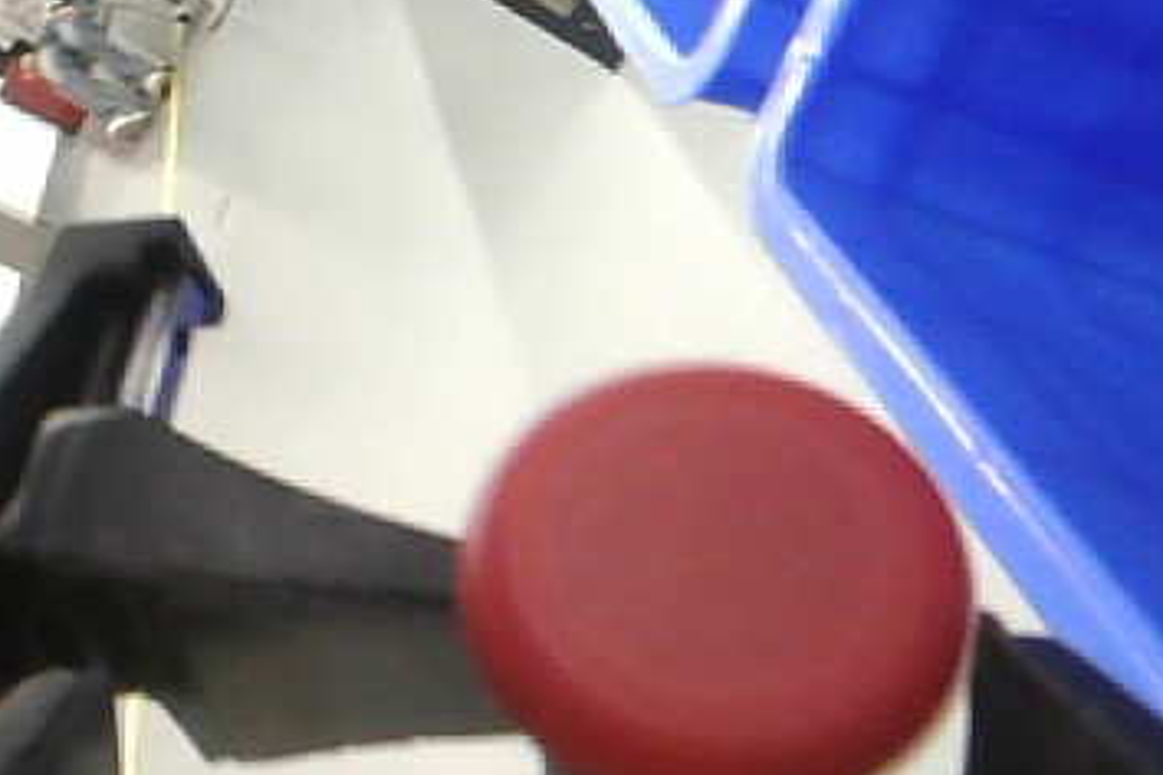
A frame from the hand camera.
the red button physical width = 1.4 inches
